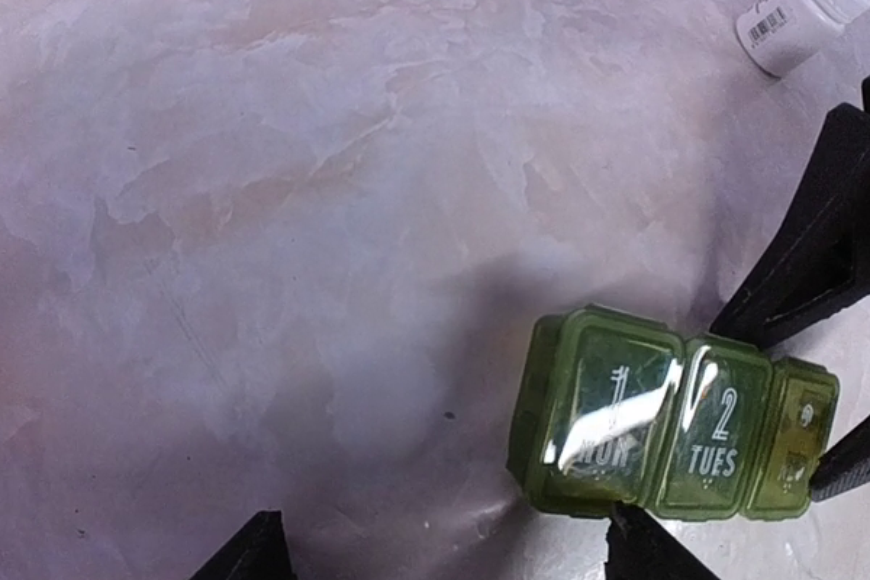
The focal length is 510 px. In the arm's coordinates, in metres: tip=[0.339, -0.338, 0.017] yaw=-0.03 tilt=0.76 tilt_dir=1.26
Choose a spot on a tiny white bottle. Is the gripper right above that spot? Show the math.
Tiny white bottle: pixel (806, 10)
Where the gripper would land: (435, 526)
Error right in the picture ≈ 0.137 m
Error up in the picture ≈ 0.159 m
Picture right, in the arm's axes = (cos(yaw), sin(yaw)) = (cos(-0.03), sin(-0.03)) = (1.000, -0.030)
Picture up, in the arm's axes = (-sin(yaw), cos(yaw)) = (0.030, 1.000)
Move = error right × picture right + error up × picture up = 0.137 × (1.000, -0.030) + 0.159 × (0.030, 1.000) = (0.142, 0.155) m
New position = tip + move = (0.339, -0.338) + (0.142, 0.155) = (0.481, -0.183) m
Length of the move = √(0.142² + 0.155²) = 0.210 m
Lined up (within 0.02 m)? 0.210 ≥ 0.02, so no
